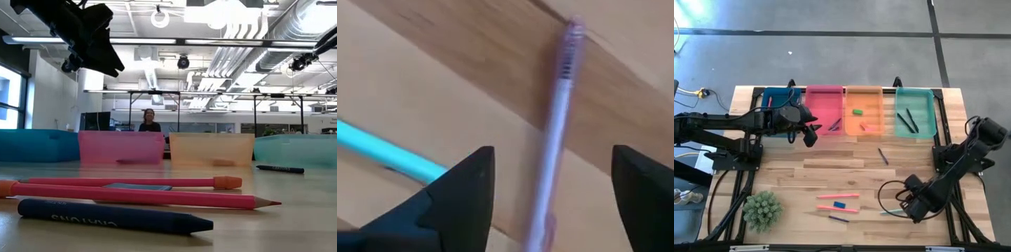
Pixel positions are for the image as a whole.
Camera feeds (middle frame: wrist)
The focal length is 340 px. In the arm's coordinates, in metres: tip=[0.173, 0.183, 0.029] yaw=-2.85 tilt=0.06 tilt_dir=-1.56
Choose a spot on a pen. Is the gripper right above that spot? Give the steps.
Pen: at (551, 143)
Going straight down, the gripper lands at: (547, 116)
Offset right in the image ≈ 0.003 m
Offset up in the image ≈ -0.012 m
Image right, in the arm's axes = (cos(yaw), sin(yaw)) = (cos(-2.85), sin(-2.85)) = (-0.958, -0.287)
Image up, in the arm's axes = (-sin(yaw), cos(yaw)) = (0.287, -0.958)
Move = offset right · image right + offset up · image up = 0.003 · (-0.958, -0.287) + (-0.012) · (0.287, -0.958) = (-0.006, 0.011) m
Goal = tip + move = (0.173, 0.183) + (-0.006, 0.011) = (0.167, 0.194) m
Length of the move = √((-0.006)² + 0.011²) = 0.013 m
Lined up (within 0.02 m)? 0.013 < 0.02, so yes
